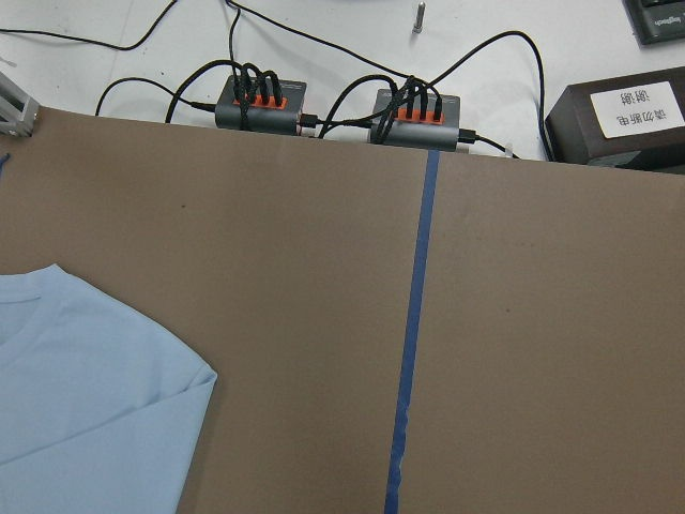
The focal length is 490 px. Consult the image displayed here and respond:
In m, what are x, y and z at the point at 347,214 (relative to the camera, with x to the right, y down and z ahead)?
(0.003, -0.036, 0.436)

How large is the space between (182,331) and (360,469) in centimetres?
18.4

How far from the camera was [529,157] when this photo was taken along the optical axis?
0.548 metres

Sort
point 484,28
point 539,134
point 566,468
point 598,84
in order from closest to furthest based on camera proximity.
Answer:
1. point 566,468
2. point 598,84
3. point 539,134
4. point 484,28

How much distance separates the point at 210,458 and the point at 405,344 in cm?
18.0

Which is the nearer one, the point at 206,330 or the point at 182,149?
the point at 206,330

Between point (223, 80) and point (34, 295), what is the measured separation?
31.9cm

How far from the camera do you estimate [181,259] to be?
0.435m

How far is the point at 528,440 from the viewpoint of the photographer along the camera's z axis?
1.255 feet

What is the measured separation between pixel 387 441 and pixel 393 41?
45.4 cm

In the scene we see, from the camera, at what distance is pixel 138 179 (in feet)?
1.493

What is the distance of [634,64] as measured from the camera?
1.867 ft

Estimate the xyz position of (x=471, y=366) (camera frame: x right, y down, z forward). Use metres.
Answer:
(0.103, 0.090, 0.399)

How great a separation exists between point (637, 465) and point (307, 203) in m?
0.334

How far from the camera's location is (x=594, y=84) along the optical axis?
0.491m

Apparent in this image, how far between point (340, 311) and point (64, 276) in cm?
24.5

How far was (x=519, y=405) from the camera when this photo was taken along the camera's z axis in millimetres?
389

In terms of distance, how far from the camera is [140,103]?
1.927ft

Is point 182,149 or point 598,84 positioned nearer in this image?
point 182,149

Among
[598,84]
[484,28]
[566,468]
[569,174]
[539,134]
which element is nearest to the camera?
[566,468]

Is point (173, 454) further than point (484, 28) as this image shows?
No

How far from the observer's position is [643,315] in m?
0.402

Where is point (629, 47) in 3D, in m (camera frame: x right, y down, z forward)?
(0.333, -0.242, 0.575)
